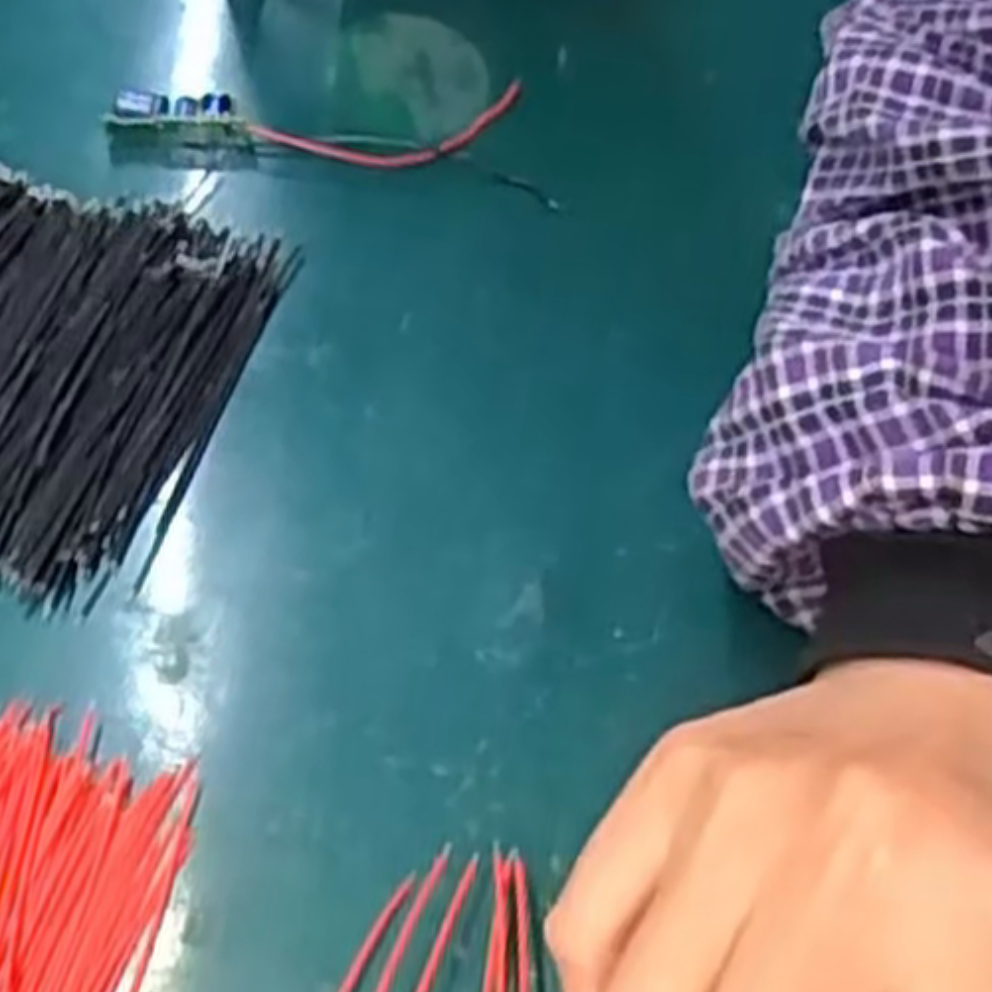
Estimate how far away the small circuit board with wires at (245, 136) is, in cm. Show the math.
Opposite edges: (104, 127), (506, 116)
Real span ≈ 11.9 cm
Span in pixels = √((506 − 104)² + (127 − 116)²) = 402 px
Focal length ≈ 1450 px
Distance from the camera = focal length × real span / span in pixels = 1450 × 11.9 / 402 = 42.9 cm
